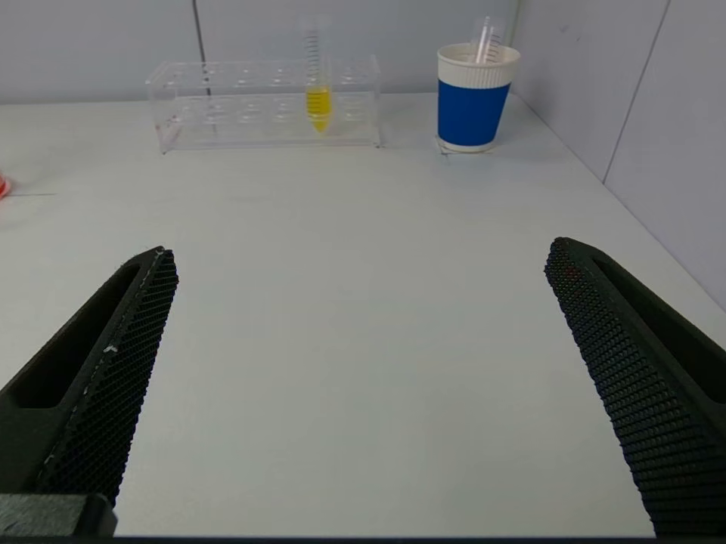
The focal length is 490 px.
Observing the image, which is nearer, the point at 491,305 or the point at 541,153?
the point at 491,305

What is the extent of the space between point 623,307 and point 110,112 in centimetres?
66.3

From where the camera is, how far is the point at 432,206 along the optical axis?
0.425 m

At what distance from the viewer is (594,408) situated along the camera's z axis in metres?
0.260

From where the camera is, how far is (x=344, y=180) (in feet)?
1.506

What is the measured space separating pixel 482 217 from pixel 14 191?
1.405 ft

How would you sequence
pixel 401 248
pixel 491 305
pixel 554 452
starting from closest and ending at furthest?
1. pixel 554 452
2. pixel 491 305
3. pixel 401 248

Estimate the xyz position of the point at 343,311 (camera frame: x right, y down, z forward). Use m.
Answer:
(-0.013, 0.026, 0.316)

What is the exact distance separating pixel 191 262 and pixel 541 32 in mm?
481

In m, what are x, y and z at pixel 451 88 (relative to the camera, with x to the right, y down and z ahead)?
(0.083, -0.174, 0.477)

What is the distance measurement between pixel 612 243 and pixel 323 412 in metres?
0.265

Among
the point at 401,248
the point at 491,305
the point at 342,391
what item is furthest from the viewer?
the point at 401,248

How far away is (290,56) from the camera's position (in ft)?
2.120

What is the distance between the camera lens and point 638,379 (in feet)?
0.292

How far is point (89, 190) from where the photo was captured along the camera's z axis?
1.444 feet

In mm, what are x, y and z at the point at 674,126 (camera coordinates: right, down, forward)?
(222, -104, 371)

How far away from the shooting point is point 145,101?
636mm

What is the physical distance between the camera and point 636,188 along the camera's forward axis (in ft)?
1.368

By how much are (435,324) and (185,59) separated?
534 mm

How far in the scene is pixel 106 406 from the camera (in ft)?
0.259

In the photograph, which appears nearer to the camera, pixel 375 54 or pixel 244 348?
pixel 244 348

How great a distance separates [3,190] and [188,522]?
15.61 inches

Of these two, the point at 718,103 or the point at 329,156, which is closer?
the point at 718,103
